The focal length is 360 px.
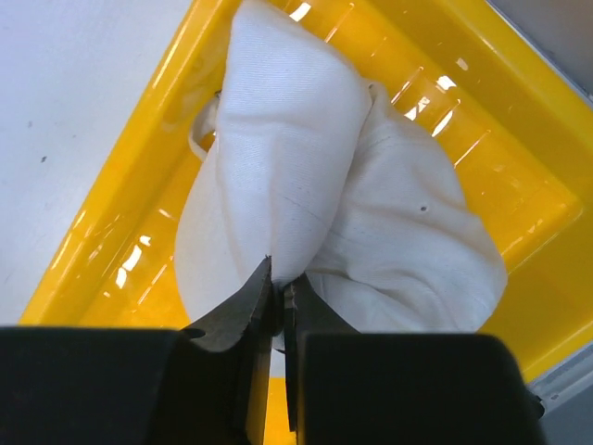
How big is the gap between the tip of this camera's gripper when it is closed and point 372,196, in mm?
51

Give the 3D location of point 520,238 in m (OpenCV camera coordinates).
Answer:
(0.144, 0.007, 0.232)

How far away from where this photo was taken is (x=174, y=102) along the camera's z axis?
0.165m

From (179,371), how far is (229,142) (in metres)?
0.120

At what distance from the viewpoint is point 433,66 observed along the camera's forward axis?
0.644 feet

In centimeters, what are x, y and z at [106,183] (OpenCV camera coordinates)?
(-9.2, -2.2, 17.3)

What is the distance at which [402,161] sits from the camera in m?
0.162

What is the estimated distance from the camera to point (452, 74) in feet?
0.633

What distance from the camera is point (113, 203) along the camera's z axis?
0.179 meters

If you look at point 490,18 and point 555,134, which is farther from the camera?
point 555,134

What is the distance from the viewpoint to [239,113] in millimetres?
145

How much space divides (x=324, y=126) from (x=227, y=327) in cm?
9.0

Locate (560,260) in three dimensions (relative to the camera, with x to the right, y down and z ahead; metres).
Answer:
(0.155, 0.019, 0.211)

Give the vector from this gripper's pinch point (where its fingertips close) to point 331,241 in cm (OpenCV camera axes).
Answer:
(2.1, -1.1, 0.7)

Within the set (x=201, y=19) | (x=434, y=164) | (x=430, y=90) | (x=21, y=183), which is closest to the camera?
(x=201, y=19)

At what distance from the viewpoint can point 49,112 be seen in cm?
22.1

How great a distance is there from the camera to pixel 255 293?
10.5 centimetres

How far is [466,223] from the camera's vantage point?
0.558ft

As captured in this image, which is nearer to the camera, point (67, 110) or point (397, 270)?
point (397, 270)

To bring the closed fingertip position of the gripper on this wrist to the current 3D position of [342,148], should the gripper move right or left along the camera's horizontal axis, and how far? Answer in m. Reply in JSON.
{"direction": "right", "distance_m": 0.024}

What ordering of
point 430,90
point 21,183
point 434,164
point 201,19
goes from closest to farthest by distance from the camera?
point 201,19
point 434,164
point 430,90
point 21,183

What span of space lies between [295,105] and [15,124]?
195mm

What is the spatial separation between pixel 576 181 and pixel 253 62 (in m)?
0.182

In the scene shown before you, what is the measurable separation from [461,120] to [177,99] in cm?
15.5

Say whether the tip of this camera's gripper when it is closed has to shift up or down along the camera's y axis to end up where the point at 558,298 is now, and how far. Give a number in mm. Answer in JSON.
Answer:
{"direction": "down", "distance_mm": 23}

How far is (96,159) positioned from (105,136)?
17 mm
